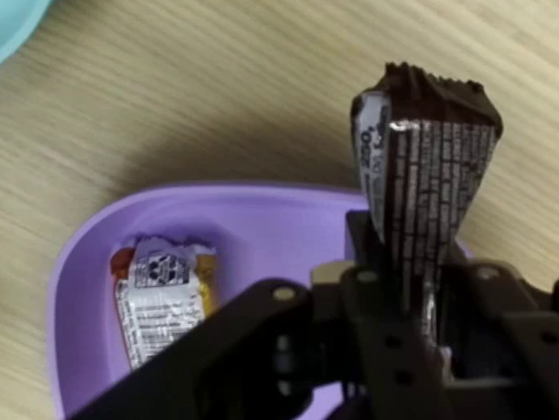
**Question:** The dark-wrapped bar @ (434, 158) is how far from the camera? I need it in cm. Tell me briefly.
**Answer:** About 13.0cm from the camera.

**Question:** The purple tray @ (266, 214) is how far from the camera? I need it in cm. Tell me briefly.
**Answer:** About 25.4cm from the camera.

**Question:** Pixel (336, 305) is how far from the camera? I need it in cm. Tell me briefly.
**Answer:** About 12.5cm from the camera.

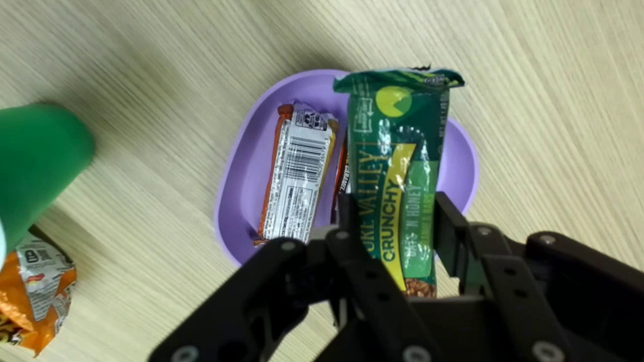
**Question:** The orange snack bag @ (45, 291) is how far from the camera? I need it in cm. Tell me briefly.
**Answer:** About 28.4cm from the camera.

**Question:** The green cup @ (40, 156) is how far from the camera? I need it in cm. Tell me briefly.
**Answer:** About 21.7cm from the camera.

**Question:** The silver-backed wrapper @ (297, 176) is how far from the camera? I need it in cm. Tell me briefly.
**Answer:** About 26.8cm from the camera.

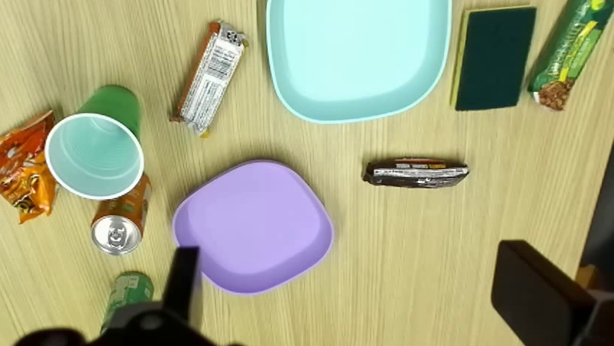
**Question:** The green cup @ (118, 107) is how far from the camera? I need it in cm. Tell me briefly.
**Answer:** About 52.5cm from the camera.

**Question:** Pixel (576, 25) is how far from the camera? I need it in cm. Tell me briefly.
**Answer:** About 61.3cm from the camera.

**Question:** The purple plate @ (253, 228) is how far from the camera? I need it in cm. Tell me briefly.
**Answer:** About 71.1cm from the camera.

